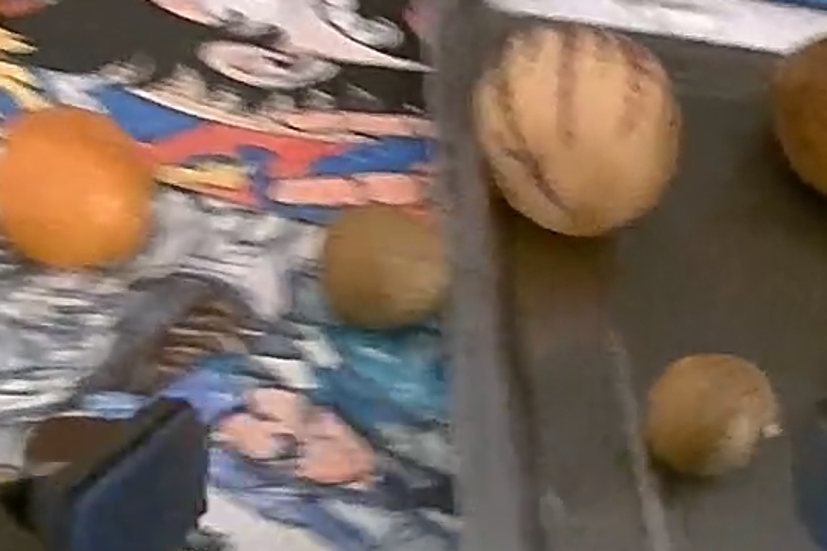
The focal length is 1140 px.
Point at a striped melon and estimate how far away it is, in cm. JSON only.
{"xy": [576, 128], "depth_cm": 26.8}
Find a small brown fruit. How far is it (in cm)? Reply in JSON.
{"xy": [706, 415], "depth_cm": 23.2}
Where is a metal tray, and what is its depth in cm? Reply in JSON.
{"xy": [583, 350], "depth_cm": 26.2}
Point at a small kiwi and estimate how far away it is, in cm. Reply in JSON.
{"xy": [384, 266], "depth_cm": 23.9}
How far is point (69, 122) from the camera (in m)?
0.23
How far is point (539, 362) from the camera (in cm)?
25.5
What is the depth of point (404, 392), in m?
0.23
